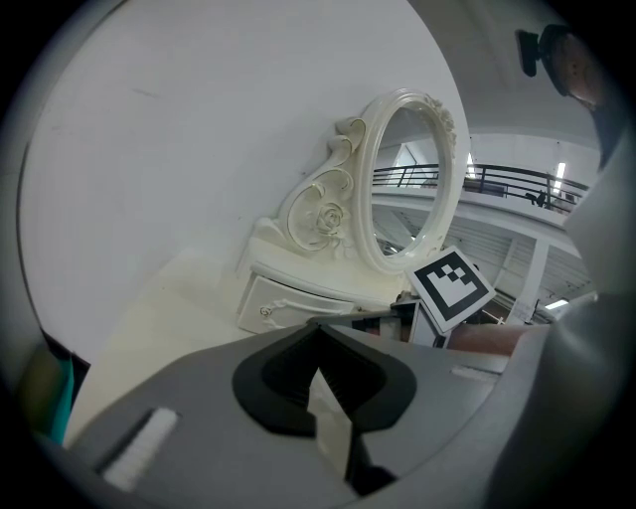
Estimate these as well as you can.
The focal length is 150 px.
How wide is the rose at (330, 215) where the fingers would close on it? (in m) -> Approximately 0.049 metres
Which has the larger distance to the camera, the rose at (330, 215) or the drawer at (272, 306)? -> The rose
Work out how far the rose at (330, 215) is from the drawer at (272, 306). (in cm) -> Approximately 20.0 centimetres
